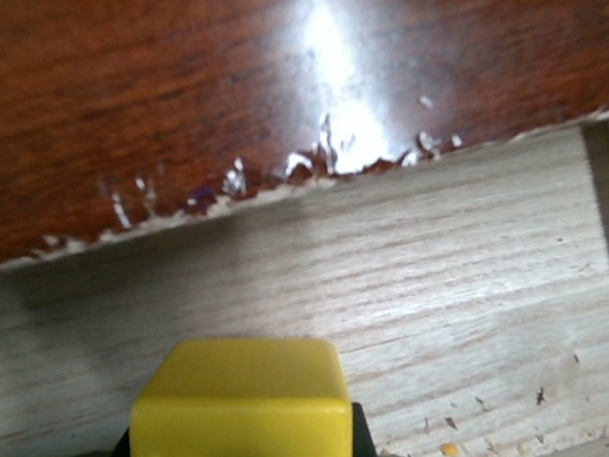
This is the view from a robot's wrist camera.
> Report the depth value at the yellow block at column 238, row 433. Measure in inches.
From the lens, the yellow block at column 238, row 433 is about 4.2 in away.
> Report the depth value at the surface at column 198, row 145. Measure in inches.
From the lens, the surface at column 198, row 145 is about 3.3 in away.
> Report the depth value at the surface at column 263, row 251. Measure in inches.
From the lens, the surface at column 263, row 251 is about 6.7 in away.
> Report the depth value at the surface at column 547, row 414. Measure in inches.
From the lens, the surface at column 547, row 414 is about 7.2 in away.
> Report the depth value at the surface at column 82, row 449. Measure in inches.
From the lens, the surface at column 82, row 449 is about 6.4 in away.
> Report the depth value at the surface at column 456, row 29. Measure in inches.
From the lens, the surface at column 456, row 29 is about 3.5 in away.
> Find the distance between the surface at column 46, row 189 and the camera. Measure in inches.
Measured from the camera, the surface at column 46, row 189 is 3.2 in away.
